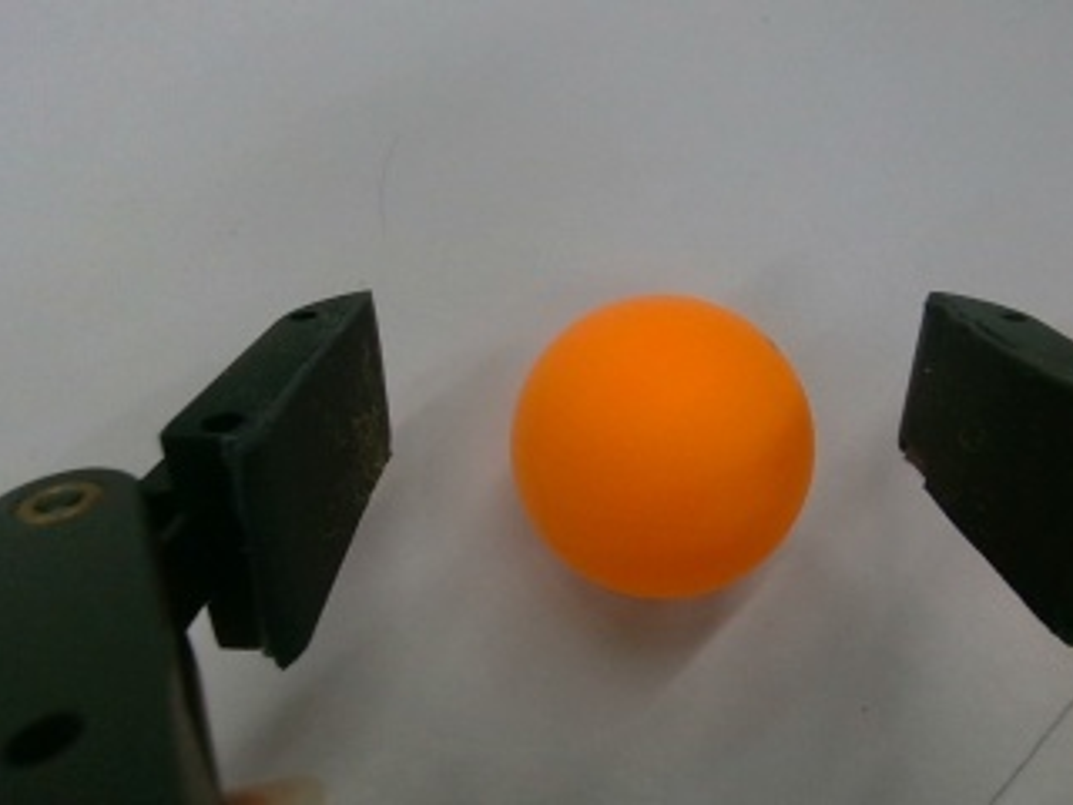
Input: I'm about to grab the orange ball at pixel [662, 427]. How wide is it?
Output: 37 mm
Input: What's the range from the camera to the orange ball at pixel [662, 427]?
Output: 83 mm
